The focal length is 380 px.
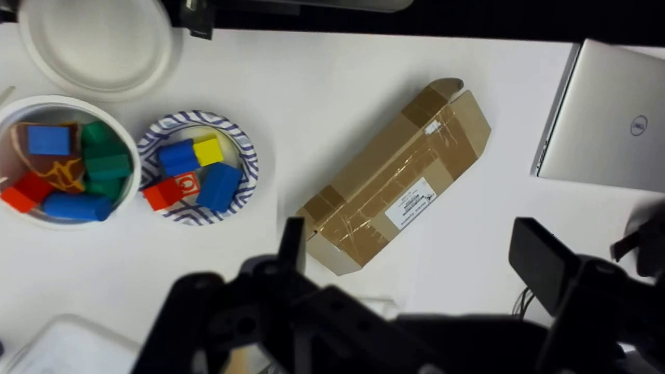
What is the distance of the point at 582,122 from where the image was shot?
66.4 cm

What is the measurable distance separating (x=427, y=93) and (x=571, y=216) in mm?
421

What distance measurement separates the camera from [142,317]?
22.45 inches

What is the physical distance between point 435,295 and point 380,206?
0.846 feet

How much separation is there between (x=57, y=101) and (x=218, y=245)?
0.889ft

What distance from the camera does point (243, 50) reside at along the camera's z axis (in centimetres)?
48.1

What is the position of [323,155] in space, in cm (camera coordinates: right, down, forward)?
(-1.7, -4.9, 56.0)

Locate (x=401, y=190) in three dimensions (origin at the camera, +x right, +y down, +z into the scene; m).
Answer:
(0.096, 0.003, 0.558)

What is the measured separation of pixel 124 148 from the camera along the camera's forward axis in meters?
0.407

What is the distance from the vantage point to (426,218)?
64.8 centimetres

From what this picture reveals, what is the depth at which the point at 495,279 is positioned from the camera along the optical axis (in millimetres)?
736

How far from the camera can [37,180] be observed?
0.396 meters

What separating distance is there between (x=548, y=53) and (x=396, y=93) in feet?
0.865

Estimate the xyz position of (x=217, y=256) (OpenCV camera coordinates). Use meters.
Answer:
(-0.175, 0.101, 0.568)

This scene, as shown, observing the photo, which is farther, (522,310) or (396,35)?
(522,310)

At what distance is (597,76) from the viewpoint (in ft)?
2.093

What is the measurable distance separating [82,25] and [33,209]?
204 millimetres

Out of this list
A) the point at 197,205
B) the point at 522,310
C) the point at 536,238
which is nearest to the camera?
the point at 536,238

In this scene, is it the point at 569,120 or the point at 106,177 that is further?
the point at 569,120

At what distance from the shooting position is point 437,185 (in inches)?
22.94

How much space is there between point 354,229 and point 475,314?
372mm

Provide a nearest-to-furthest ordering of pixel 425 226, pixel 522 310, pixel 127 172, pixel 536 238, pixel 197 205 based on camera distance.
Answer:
pixel 536 238, pixel 127 172, pixel 197 205, pixel 425 226, pixel 522 310
